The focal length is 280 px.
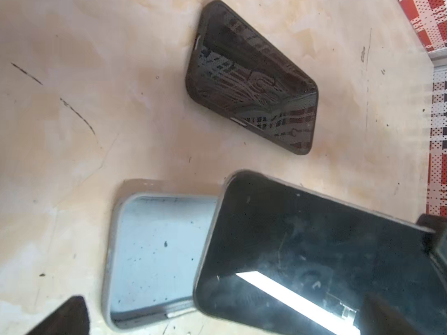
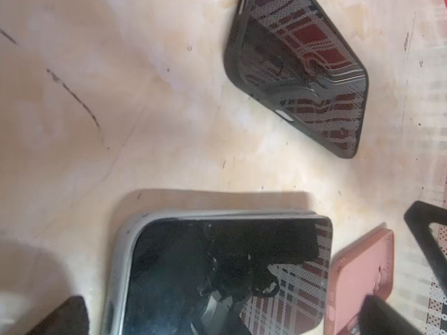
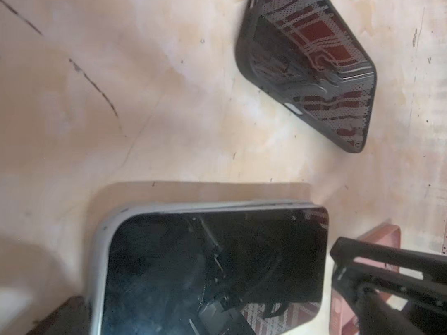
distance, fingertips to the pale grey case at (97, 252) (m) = 0.05
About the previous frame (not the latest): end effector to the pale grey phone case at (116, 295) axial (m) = 0.01
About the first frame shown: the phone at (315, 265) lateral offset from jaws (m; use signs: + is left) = -0.05
